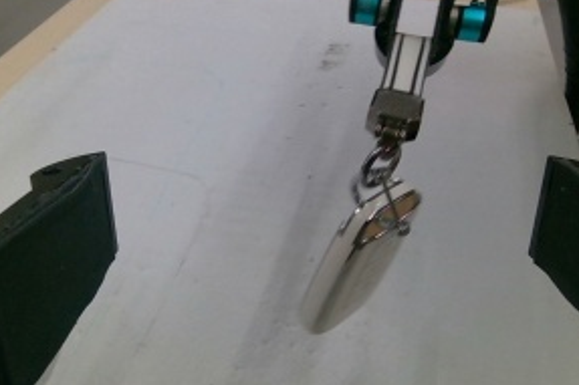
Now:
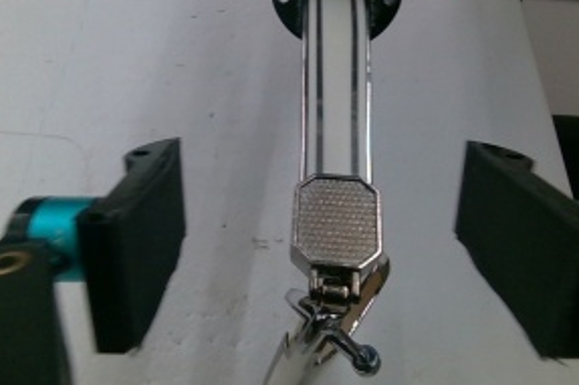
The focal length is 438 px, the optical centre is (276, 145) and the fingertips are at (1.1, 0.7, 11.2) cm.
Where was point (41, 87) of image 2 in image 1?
[181, 138]
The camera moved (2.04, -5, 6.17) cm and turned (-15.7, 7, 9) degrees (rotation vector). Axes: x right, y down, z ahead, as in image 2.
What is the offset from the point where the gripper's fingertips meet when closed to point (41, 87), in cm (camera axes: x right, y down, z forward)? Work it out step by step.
Match in image 1: (181, 138)
Lens distortion: small
Corrected for the turn = (181, 138) rotated by (15.7, -7, -9) degrees = (108, 33)
Parallax in x = 108 − 41 = 67 px
Pixels from centre = 108 − 276 = -168 px
Depth = (focal length × move right − pixels from centre × move ahead) / parallax = (438 × 2.04 − (-168) × 6.17) / 67 = (893.52 − (-1036.56)) / 67 = 1930.08 / 67 = 28.8 cm
Right of the camera ≈ -15.6 cm
Down from the camera ≈ -3.9 cm
Offset = (right, down, depth) − fingertips = (-15.6, -3.9, 28.8) − (1.1, 0.7, 11.2) = (-16.7, -4.6, 17.6) cm
Between the fingers? no
